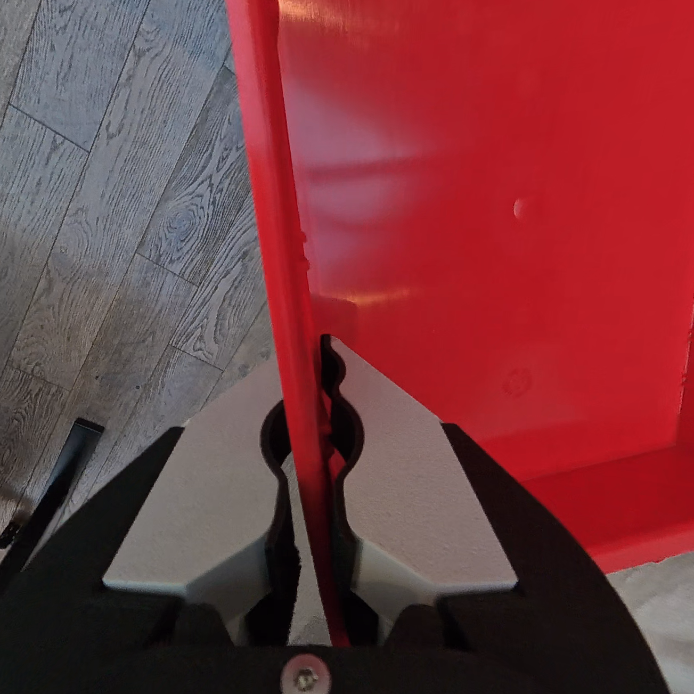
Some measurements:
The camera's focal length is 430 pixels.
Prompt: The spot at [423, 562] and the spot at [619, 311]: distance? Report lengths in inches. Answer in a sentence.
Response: distance from the spot at [423, 562] to the spot at [619, 311] is roughly 7.3 inches

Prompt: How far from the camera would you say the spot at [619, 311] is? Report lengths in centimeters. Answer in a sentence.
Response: Measured from the camera, the spot at [619, 311] is 20.7 centimeters away.

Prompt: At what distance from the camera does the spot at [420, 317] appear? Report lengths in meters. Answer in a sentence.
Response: From the viewpoint of this photo, the spot at [420, 317] is 0.183 meters away.

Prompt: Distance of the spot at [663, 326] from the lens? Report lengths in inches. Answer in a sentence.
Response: From where the picture was taken, the spot at [663, 326] is about 8.4 inches away.

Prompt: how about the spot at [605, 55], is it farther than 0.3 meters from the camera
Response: no

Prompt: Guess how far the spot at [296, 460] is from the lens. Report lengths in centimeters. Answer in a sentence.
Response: The estimated depth of the spot at [296, 460] from the camera is 9.4 centimeters.

